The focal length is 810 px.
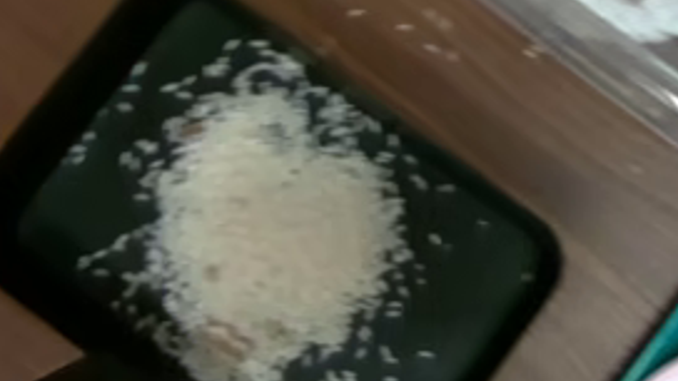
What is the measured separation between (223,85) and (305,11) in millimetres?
62

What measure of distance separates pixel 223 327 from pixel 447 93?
0.574 feet

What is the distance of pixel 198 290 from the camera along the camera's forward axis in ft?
1.54

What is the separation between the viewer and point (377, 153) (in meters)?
0.46

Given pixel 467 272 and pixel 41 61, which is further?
pixel 41 61

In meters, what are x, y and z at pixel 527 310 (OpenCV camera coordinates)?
(0.102, 0.065, 0.437)

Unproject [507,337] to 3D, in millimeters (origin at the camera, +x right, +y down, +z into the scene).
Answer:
(91, 80, 438)

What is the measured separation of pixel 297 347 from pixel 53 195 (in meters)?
0.16

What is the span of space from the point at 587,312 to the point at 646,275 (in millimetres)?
39

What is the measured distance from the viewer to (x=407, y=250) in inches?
17.74

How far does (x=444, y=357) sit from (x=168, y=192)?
6.91 inches

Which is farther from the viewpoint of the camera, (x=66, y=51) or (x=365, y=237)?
(x=66, y=51)

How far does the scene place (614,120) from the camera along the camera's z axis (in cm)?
43.2

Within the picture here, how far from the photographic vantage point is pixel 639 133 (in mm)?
430

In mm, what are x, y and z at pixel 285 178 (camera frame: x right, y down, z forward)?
(-27, -8, 463)

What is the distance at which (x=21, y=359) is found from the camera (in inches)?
19.29

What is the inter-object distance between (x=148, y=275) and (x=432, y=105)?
0.18 meters

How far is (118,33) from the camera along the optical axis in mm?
464

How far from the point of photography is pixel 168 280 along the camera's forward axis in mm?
474

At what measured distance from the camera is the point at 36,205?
491 mm
